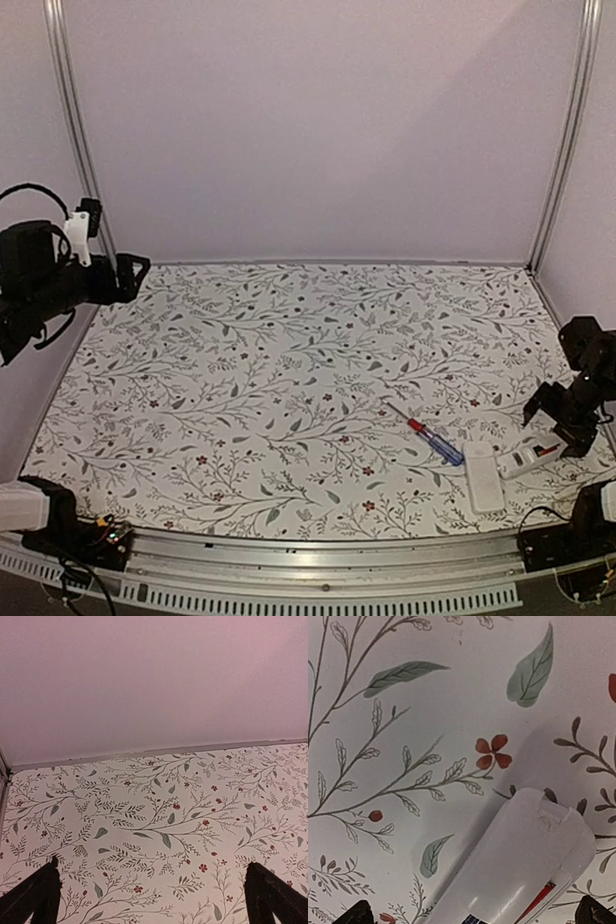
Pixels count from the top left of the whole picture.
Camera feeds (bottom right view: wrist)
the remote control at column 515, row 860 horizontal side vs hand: Right.
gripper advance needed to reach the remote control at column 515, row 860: 0.6 cm.
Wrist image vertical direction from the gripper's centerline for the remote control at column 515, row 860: Up.
